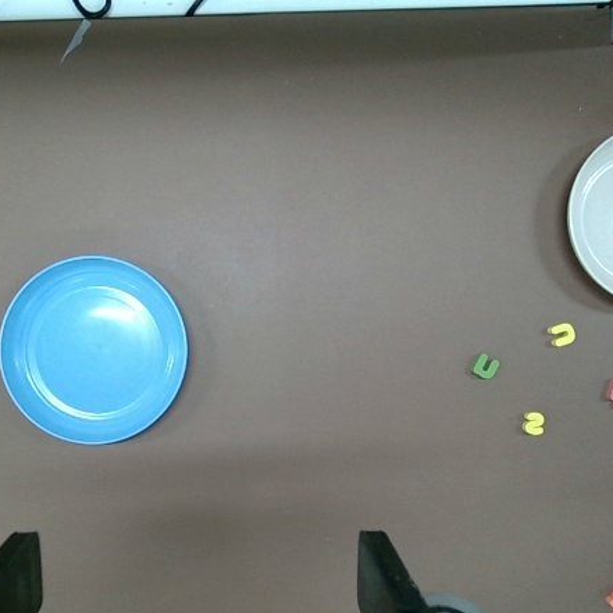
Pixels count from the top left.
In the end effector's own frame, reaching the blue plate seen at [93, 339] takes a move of 14 centimetres to the left, 3 centimetres up and 42 centimetres forward.
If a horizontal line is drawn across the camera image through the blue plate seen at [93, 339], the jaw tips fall below it.
